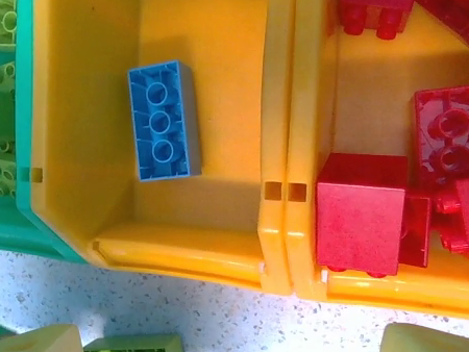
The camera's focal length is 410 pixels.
the blue lego at pixel (162, 86) how wide About 0.036 m.
The blue lego at pixel (162, 86) — real length? About 0.064 m.
What's the as-the-crow-flies distance from the orange-yellow bin at pixel (124, 3) to the blue lego at pixel (162, 86)? About 0.055 m.
Please report the distance between the lens and the blue lego at pixel (162, 86). About 0.232 m.
